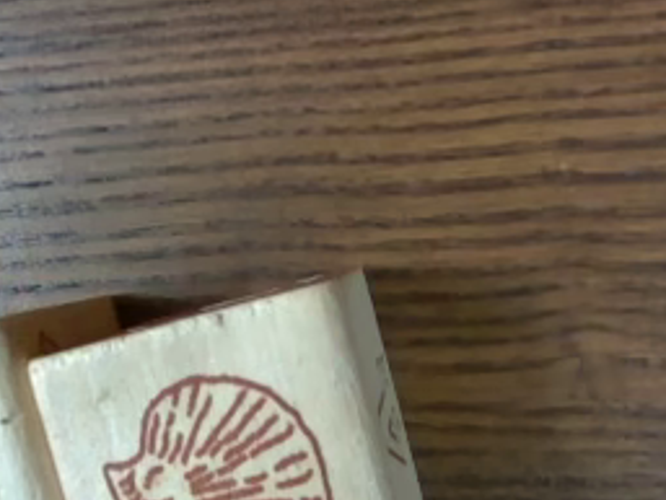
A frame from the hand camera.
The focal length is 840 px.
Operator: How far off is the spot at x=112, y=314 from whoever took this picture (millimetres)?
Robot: 101 mm
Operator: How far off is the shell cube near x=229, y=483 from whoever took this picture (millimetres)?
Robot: 70 mm
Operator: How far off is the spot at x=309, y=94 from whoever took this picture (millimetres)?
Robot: 100 mm
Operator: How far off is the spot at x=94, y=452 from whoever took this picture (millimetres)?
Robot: 71 mm
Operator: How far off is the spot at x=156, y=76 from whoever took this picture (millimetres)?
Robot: 102 mm
